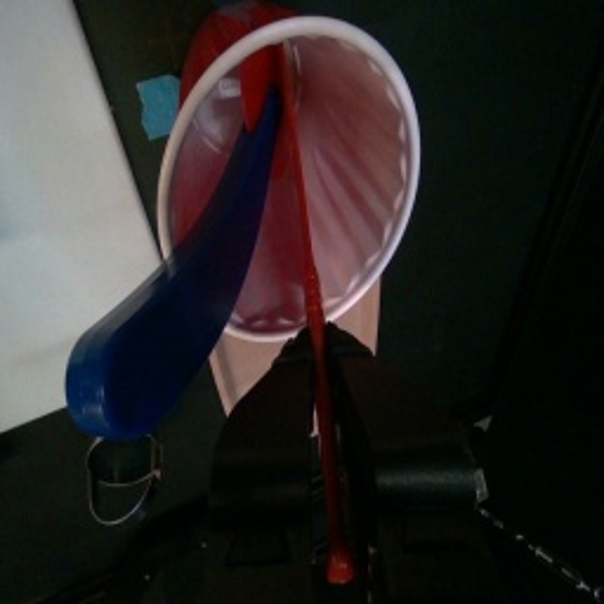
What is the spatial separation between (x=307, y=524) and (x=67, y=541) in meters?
0.43

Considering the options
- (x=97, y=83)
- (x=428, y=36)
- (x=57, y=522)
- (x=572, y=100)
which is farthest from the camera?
(x=57, y=522)

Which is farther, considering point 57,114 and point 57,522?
point 57,522

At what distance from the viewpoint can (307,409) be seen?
87 millimetres

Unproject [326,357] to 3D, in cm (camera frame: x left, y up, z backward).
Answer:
(-0.7, -1.3, -11.9)

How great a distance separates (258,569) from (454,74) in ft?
0.93

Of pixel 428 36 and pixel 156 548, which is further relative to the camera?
pixel 156 548

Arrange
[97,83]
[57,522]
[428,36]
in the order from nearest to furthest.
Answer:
[97,83]
[428,36]
[57,522]

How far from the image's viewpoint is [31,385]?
0.28 m

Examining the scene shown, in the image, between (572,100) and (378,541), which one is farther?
(572,100)

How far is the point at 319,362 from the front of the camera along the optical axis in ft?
0.40

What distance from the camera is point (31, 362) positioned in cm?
26.5

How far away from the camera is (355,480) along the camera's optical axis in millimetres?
106

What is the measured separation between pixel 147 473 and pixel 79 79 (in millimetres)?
286

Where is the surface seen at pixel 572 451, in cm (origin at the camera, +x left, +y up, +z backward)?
(-27.5, -11.5, -37.5)

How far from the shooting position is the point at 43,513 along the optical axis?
350 millimetres

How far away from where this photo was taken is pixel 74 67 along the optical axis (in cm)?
18.7

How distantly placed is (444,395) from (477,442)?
0.220 feet

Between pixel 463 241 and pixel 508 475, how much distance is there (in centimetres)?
24.5

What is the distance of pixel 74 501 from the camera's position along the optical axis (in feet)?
1.17

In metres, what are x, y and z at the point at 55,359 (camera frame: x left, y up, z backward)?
(0.184, -0.032, -0.270)

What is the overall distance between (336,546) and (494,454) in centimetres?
45.0

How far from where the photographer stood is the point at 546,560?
42.2 centimetres
